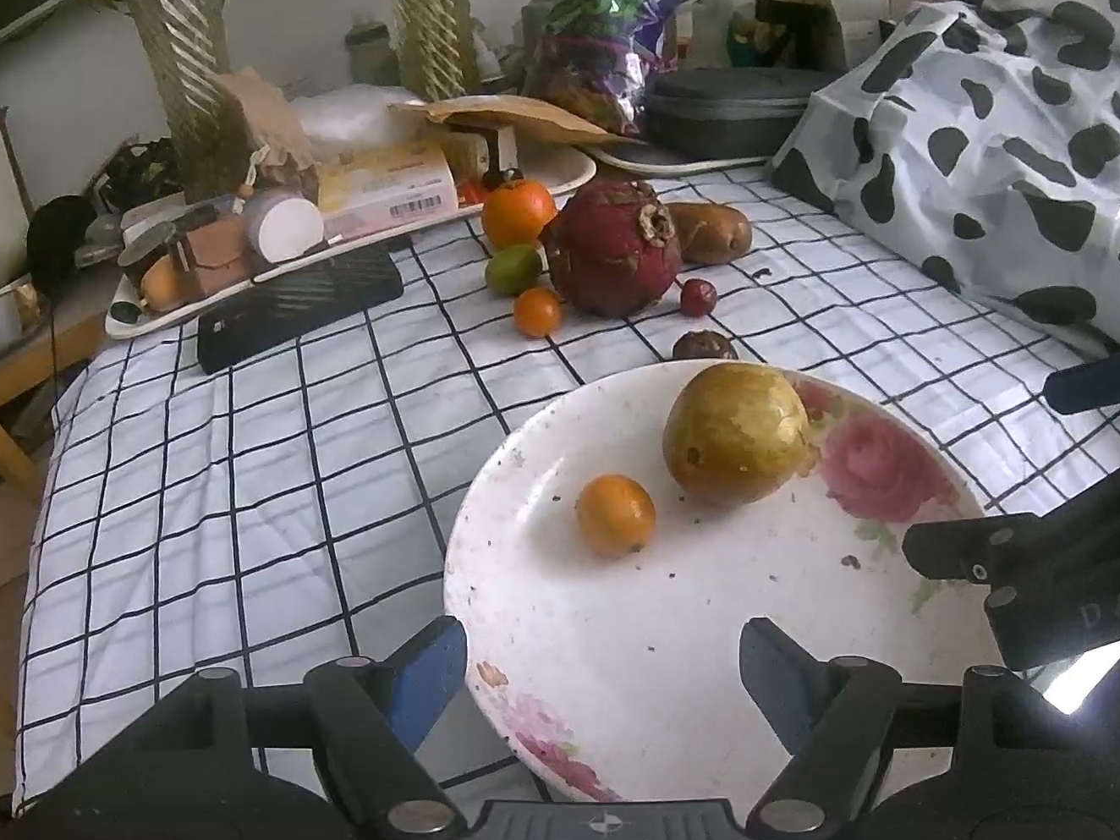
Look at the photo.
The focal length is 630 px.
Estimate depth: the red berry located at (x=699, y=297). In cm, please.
It's 34.9 cm away.
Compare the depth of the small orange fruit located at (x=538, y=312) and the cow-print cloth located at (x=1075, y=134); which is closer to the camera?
The small orange fruit is in front.
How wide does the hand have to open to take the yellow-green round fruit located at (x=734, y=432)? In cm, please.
5.8 cm wide.
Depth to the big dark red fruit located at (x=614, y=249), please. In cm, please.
About 31.5 cm.
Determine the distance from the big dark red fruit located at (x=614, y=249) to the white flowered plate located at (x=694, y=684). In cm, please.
~22.2 cm
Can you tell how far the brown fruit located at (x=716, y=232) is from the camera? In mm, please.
I'd say 372 mm.
